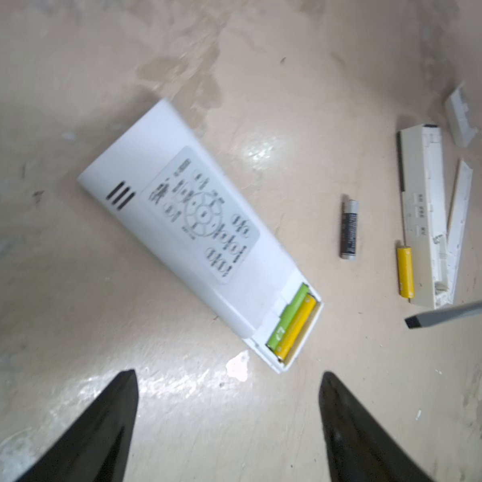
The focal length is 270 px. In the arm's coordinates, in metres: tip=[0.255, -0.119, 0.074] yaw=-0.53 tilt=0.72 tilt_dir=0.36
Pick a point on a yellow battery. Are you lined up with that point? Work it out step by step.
Yellow battery: at (403, 252)
Going straight down, the gripper lands at: (171, 342)
Gap right in the picture: about 0.209 m
Gap up in the picture: about 0.045 m
Picture right, in the arm's axes = (cos(yaw), sin(yaw)) = (cos(-0.53), sin(-0.53)) = (0.863, -0.506)
Picture up, in the arm's axes = (-sin(yaw), cos(yaw)) = (0.506, 0.863)
Move = gap right * picture right + gap up * picture up = 0.209 * (0.863, -0.506) + 0.045 * (0.506, 0.863) = (0.203, -0.067) m
Goal = tip + move = (0.255, -0.119) + (0.203, -0.067) = (0.458, -0.186) m
Length of the move = sqrt(0.203^2 + (-0.067)^2) = 0.214 m
Lined up (within 0.02 m)? 0.214 >= 0.02, so no
